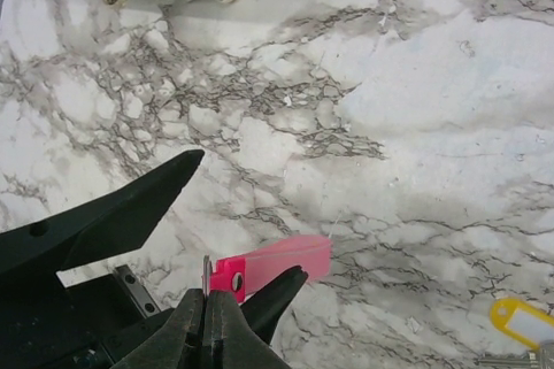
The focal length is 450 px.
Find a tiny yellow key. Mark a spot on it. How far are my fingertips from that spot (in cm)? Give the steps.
Where the fingertips would meet: at (208, 296), depth ≈ 14.9 cm
Tiny yellow key: at (515, 318), depth ≈ 27.0 cm
Forward = object depth - fingertip depth = 27.0 - 14.9 = 12.1 cm
Right of the fingertips ≈ 17.9 cm
Down from the fingertips ≈ 2.9 cm
Total distance = sqrt(forward^2 + right^2 + down^2) = sqrt(12.1^2 + 17.9^2 + 2.9^2) = 21.8 cm
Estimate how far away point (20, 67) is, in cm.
56.7
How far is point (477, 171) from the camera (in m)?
0.283
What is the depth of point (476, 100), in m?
0.283
